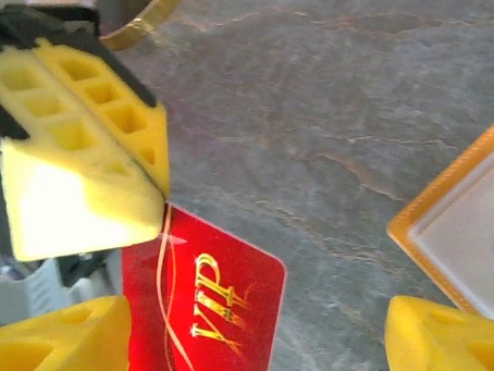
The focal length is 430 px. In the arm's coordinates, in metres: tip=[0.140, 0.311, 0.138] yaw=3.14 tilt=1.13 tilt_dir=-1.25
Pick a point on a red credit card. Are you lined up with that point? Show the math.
Red credit card: pixel (204, 291)
Where the gripper would land if lowered vertically: (268, 319)
Error right in the picture ≈ -0.019 m
Error up in the picture ≈ 0.009 m
Picture right, in the arm's axes = (cos(yaw), sin(yaw)) = (cos(3.14), sin(3.14)) = (-1.000, 0.002)
Picture up, in the arm's axes = (-sin(yaw), cos(yaw)) = (-0.002, -1.000)
Move = error right · picture right + error up · picture up = -0.019 · (-1.000, 0.002) + 0.009 · (-0.002, -1.000) = (0.019, -0.009) m
New position = tip + move = (0.140, 0.311) + (0.019, -0.009) = (0.159, 0.302) m
Distance to move = √(0.019² + (-0.009)²) = 0.021 m
Lined up (within 0.02 m)? 0.021 ≥ 0.02, so no
